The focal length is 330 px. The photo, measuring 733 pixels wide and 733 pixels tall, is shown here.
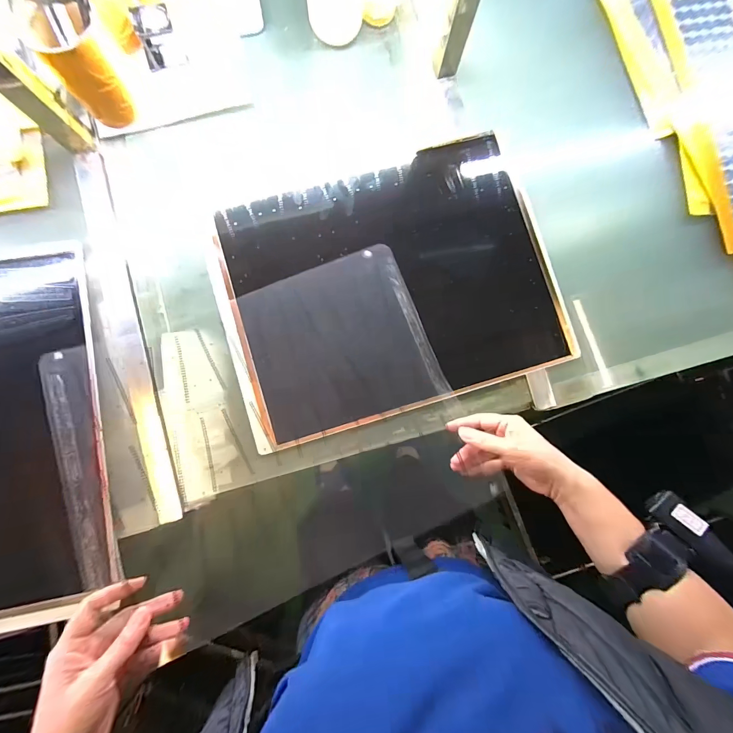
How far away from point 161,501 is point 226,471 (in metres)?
0.102

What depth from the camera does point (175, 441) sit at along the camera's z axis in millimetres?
416

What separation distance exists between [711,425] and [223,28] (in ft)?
5.879

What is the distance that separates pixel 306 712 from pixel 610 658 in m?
0.166

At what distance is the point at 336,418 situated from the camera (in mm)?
432

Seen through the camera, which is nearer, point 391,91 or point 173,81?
point 173,81

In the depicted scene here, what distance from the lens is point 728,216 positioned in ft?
1.601

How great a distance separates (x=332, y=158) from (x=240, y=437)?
19.76 inches

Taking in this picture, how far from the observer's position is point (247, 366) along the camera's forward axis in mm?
428

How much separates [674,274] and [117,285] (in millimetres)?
801

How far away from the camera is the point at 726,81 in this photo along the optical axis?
501 millimetres

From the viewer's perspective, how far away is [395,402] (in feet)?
1.440

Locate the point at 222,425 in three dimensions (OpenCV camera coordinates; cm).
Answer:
(-17.5, 7.2, 41.0)

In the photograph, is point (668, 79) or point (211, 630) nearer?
point (668, 79)

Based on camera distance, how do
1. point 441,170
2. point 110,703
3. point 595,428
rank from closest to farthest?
point 110,703
point 441,170
point 595,428

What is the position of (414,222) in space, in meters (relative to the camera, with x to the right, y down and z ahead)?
(0.068, -0.202, 0.463)

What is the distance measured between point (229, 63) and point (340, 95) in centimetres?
16.4

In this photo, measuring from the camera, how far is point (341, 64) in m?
0.496

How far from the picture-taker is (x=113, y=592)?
0.337 meters

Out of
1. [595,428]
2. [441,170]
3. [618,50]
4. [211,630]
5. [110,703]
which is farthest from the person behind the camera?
[595,428]

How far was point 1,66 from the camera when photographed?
324mm

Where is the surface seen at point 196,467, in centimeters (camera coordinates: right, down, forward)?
(-21.5, 12.8, 42.8)
